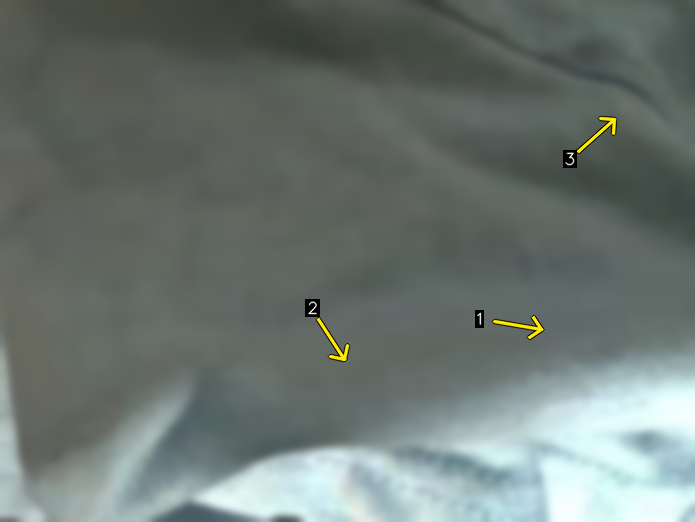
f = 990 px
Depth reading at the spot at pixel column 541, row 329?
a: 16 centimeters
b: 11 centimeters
a
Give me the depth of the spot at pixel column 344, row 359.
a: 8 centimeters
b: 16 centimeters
b
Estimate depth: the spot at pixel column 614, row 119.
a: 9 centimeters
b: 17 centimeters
b
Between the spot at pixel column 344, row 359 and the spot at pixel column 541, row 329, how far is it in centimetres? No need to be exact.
3 centimeters
